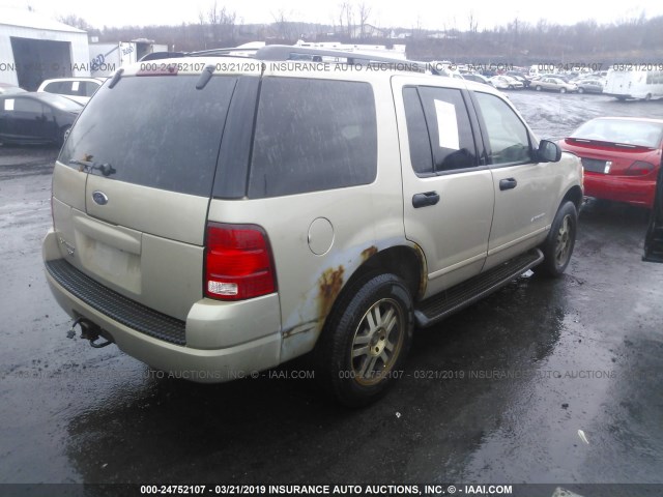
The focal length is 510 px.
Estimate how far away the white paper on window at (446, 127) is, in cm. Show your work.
Edge pixels: (444, 101), (450, 149)
Physical size ≈ 33.3 cm
Size in pixels = √((450 - 444)² + (149 - 101)²) = 48 px
Distance from the camera = focal length · physical size / size in pixels = 510 · 33.3 / 48 = 353.8 cm
